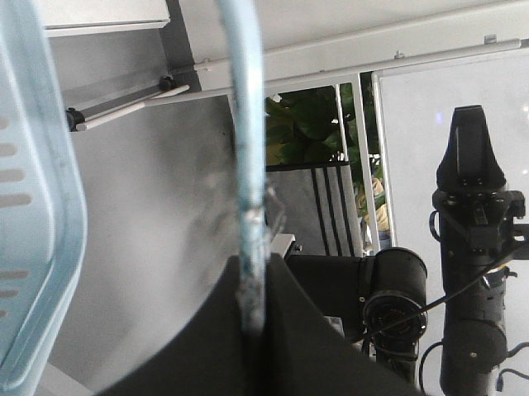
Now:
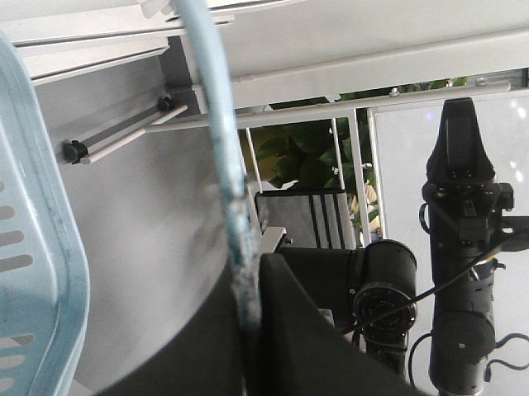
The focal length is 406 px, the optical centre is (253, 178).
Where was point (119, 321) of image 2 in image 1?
[112, 300]
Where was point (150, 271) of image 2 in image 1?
[147, 252]
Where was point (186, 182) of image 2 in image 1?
[187, 167]
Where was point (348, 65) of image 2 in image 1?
[352, 39]
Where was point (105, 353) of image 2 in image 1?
[96, 332]
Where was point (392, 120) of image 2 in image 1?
[397, 84]
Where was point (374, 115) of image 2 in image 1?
[379, 80]
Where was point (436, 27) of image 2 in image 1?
out of view
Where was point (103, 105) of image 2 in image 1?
[102, 76]
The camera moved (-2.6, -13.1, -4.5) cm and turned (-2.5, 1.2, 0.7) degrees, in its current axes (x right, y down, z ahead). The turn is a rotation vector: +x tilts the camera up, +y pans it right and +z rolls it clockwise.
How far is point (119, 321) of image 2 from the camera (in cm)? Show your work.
In image 1: (112, 300)
Lens distortion: small
Without the rotation = (112, 300) rotated by (2.5, -1.2, -0.7) degrees = (106, 283)
Shift in y = 283 − 321 = -38 px
Pixels from centre = 283 − 178 = 105 px
Depth = (focal length × move down − pixels from centre × move ahead) ÷ shift = (406 × (-13.1) − 105 × (-4.5)) ÷ (-38) = (-5318.6 − (-472.5)) ÷ (-38) = -4846.1 ÷ (-38) = 127.5 cm
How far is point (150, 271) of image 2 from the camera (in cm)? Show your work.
In image 1: (147, 252)
Lens distortion: small
Without the rotation = (147, 252) rotated by (2.5, -1.2, -0.7) degrees = (139, 236)
Shift in y = 236 − 271 = -35 px
Pixels from centre = 236 − 178 = 58 px
Depth = (focal length × move down − pixels from centre × move ahead) ÷ shift = (406 × (-13.1) − 58 × (-4.5)) ÷ (-35) = (-5318.6 − (-261)) ÷ (-35) = -5057.6 ÷ (-35) = 144.5 cm
